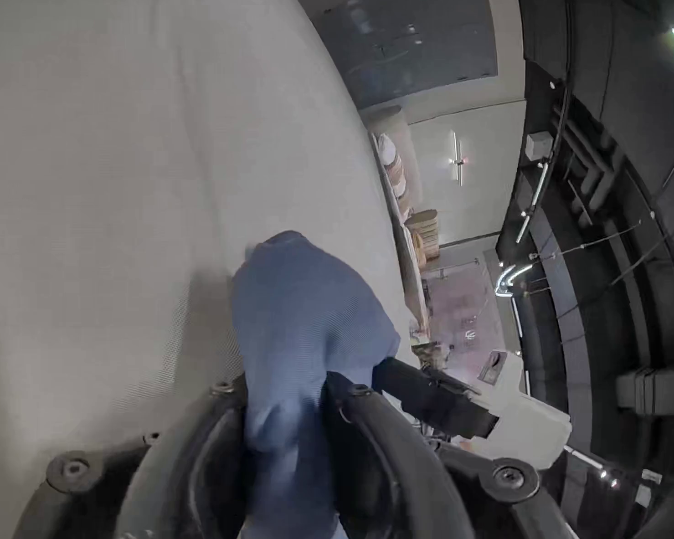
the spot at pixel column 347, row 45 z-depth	200.7 cm
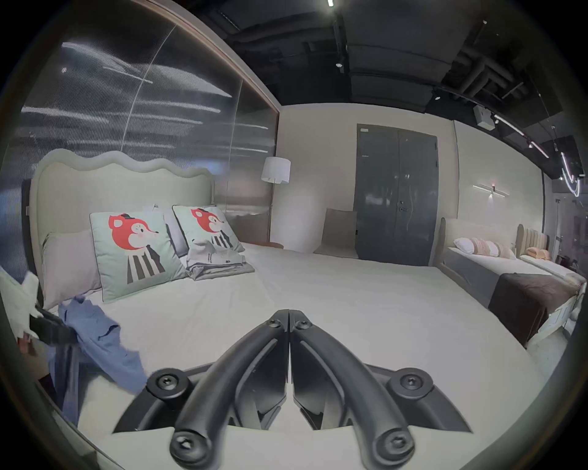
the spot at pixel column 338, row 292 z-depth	68.9 cm
